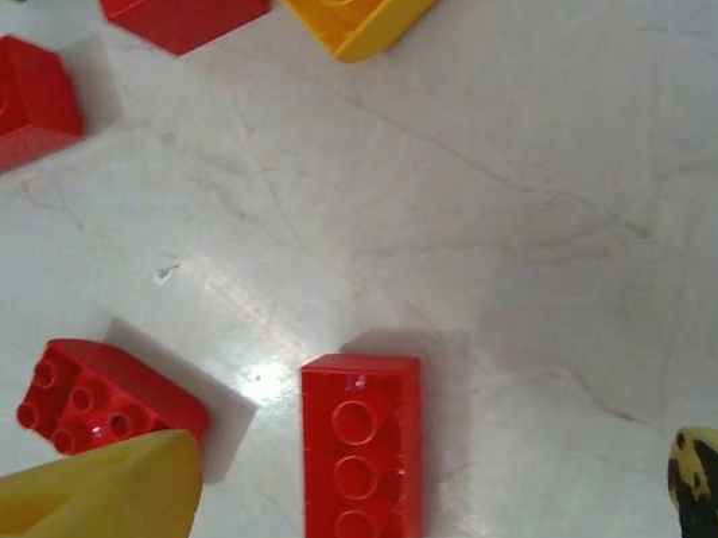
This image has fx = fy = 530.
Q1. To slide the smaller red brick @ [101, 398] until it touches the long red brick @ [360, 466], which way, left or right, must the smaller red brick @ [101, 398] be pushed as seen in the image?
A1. right

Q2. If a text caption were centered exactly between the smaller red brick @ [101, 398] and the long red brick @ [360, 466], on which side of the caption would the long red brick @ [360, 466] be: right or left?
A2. right

